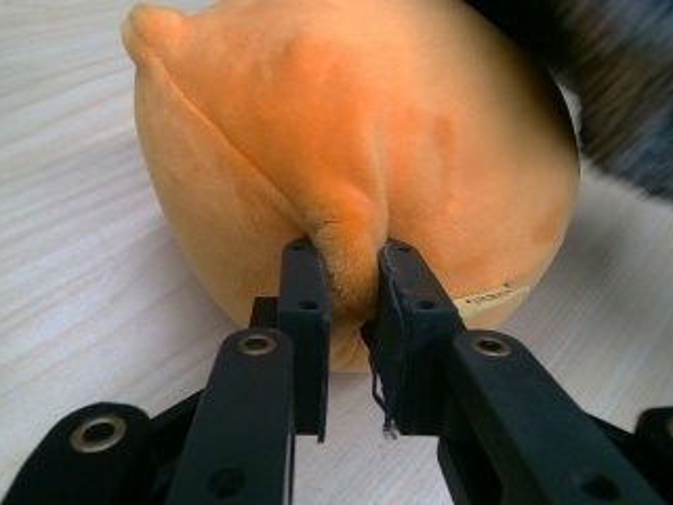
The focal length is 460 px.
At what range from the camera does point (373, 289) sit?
0.312 feet

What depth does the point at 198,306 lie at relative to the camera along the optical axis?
165 millimetres

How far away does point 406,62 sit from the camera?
0.339 feet

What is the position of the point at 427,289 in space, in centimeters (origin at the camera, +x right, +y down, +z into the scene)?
(1.6, 0.7, 8.3)

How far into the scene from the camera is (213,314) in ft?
0.54

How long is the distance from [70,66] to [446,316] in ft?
0.72

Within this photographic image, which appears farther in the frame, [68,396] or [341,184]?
[68,396]

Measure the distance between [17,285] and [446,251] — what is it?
14.2 centimetres

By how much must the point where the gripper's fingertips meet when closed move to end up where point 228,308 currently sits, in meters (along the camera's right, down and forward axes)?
(-0.033, 0.008, 0.015)

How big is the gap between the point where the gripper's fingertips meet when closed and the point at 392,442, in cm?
7.7

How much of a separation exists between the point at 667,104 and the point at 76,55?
0.785 feet

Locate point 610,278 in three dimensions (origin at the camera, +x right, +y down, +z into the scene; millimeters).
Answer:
(138, 13, 239)

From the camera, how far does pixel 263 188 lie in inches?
3.89

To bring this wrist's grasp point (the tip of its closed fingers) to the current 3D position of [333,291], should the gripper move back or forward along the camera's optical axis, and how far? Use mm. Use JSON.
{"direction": "back", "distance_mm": 20}

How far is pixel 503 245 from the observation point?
0.361 ft

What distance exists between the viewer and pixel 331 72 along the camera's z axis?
0.372ft

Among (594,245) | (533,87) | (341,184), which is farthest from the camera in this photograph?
(594,245)

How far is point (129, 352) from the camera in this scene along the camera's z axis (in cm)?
14.9

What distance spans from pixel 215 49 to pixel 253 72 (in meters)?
0.01

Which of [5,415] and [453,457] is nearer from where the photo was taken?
[453,457]

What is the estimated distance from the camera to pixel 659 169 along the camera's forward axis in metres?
0.15

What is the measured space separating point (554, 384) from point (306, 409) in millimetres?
40

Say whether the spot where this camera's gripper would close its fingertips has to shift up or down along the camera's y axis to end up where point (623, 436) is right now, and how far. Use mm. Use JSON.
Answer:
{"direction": "down", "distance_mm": 18}

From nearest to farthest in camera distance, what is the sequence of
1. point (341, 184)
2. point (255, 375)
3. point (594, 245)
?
point (255, 375) → point (341, 184) → point (594, 245)

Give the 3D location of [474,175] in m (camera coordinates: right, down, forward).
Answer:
(0.030, -0.017, 0.103)

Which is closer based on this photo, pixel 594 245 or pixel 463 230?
pixel 463 230

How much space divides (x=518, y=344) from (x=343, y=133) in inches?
2.05
